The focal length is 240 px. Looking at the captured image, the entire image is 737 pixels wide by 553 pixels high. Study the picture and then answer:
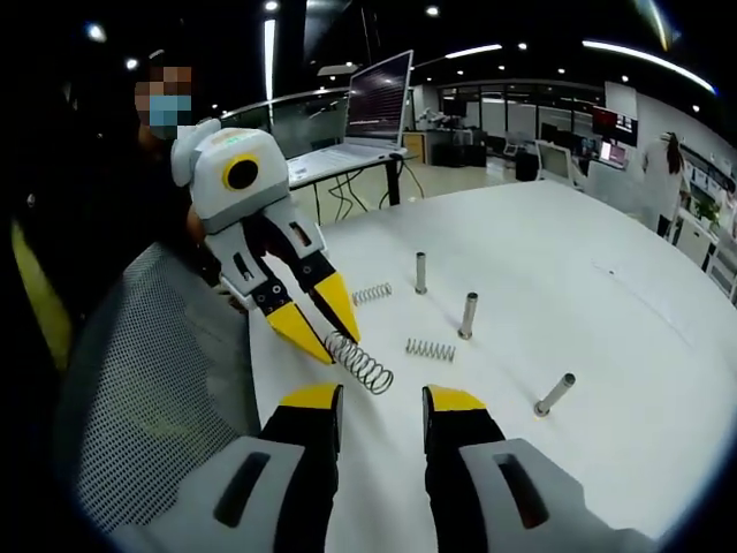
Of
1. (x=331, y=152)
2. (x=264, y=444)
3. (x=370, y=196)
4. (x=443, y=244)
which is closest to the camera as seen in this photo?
(x=264, y=444)

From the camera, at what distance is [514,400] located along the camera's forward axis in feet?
0.609

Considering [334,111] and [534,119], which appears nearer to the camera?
[534,119]

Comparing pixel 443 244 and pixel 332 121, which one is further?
pixel 332 121

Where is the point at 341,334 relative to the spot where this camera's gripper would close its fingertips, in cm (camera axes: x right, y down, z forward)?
(-2.8, -2.7, 3.2)

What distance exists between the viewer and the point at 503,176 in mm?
3895

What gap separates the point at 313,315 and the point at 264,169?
21.1 cm

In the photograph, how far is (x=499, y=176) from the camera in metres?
3.890

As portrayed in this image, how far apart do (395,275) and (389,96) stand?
16.45 inches

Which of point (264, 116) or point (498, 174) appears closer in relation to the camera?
point (498, 174)

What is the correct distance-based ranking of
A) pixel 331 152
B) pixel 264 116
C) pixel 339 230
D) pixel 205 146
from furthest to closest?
pixel 264 116 → pixel 331 152 → pixel 339 230 → pixel 205 146

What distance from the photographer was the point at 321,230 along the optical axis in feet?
1.744

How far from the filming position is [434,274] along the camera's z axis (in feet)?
1.171

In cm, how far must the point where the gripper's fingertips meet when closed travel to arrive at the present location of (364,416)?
9.5

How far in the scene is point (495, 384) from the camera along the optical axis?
204 mm

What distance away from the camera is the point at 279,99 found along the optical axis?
14.327ft

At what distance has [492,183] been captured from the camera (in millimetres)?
3443

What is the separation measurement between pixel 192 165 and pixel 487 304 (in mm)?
342

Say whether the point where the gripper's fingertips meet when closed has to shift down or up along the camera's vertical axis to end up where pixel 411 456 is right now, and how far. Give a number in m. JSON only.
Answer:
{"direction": "down", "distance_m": 0.082}

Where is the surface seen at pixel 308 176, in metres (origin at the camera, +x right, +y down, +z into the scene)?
(-0.132, -0.198, 0.419)

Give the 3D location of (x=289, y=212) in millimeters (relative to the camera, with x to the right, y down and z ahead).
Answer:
(-70, -55, 180)

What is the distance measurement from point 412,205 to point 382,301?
369 mm

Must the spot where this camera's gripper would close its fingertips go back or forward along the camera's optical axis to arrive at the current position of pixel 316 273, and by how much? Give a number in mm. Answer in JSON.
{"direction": "forward", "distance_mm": 38}

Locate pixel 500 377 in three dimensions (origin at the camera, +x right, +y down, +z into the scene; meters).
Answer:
(0.122, 0.095, 0.209)

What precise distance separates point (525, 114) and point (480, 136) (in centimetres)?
132.5

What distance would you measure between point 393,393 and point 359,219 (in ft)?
1.423

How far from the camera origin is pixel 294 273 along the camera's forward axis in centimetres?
17.8
